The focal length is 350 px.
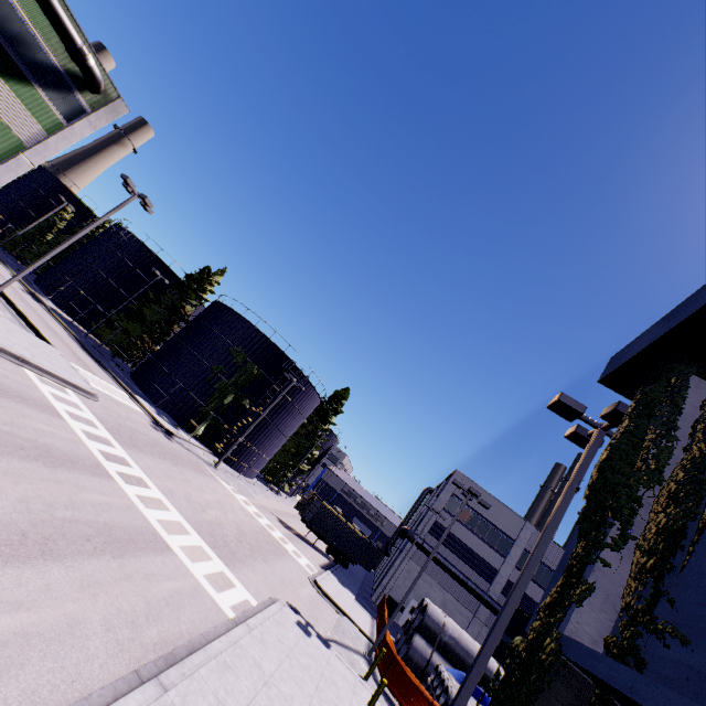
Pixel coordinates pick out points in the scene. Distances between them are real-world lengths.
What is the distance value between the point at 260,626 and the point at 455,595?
93.1 feet

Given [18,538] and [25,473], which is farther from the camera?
[25,473]

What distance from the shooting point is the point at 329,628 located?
17.7 metres

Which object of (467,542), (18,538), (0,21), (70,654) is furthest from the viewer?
(467,542)

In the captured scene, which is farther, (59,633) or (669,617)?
(59,633)

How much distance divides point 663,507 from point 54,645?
984 centimetres

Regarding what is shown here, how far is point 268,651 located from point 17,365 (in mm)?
15915

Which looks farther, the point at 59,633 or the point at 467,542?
the point at 467,542

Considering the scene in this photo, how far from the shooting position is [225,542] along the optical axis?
16844 millimetres

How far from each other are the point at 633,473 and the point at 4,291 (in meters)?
35.9

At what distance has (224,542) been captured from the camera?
1673 centimetres

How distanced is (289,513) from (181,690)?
3768 cm

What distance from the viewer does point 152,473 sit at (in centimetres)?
1727

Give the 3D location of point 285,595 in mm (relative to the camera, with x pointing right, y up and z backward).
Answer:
(-3243, -11575, -16875)

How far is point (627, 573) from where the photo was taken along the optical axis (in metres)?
4.86

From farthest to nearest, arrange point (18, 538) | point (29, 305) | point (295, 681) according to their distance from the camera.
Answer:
point (29, 305)
point (295, 681)
point (18, 538)

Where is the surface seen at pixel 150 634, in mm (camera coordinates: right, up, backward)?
(-4565, -6356, -7961)

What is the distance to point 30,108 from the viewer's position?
2178cm

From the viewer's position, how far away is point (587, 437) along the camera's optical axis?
900cm

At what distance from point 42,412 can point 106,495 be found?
191 inches

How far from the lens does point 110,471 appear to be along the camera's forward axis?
45.2ft

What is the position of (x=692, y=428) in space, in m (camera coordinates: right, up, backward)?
(5.41, -1.20, -5.62)

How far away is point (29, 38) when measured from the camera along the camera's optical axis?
66.6 ft
